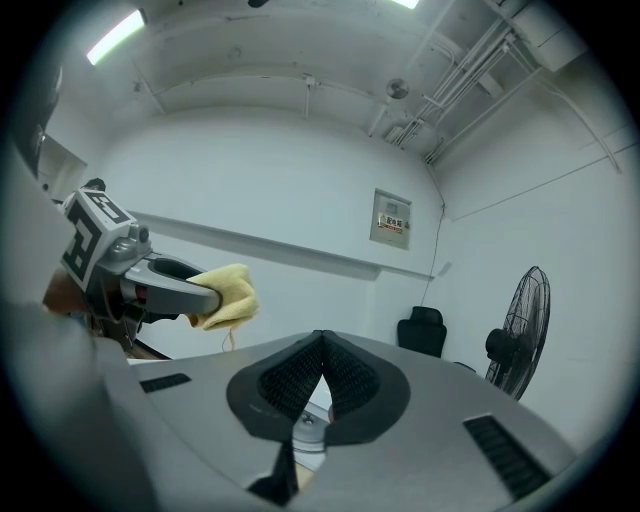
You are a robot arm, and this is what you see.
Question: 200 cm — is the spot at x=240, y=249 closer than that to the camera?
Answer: yes

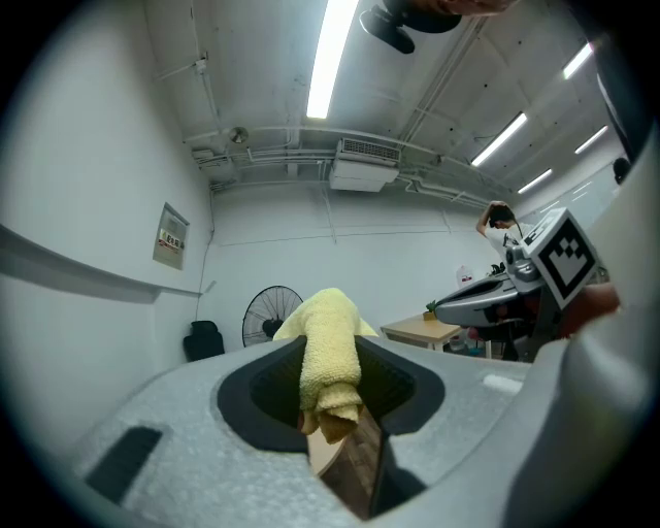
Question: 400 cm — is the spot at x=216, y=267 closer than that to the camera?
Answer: yes

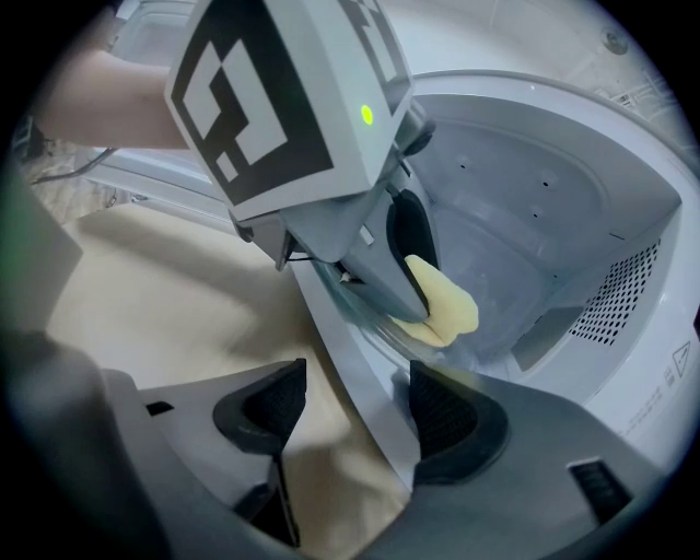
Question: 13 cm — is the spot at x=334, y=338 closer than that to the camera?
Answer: yes

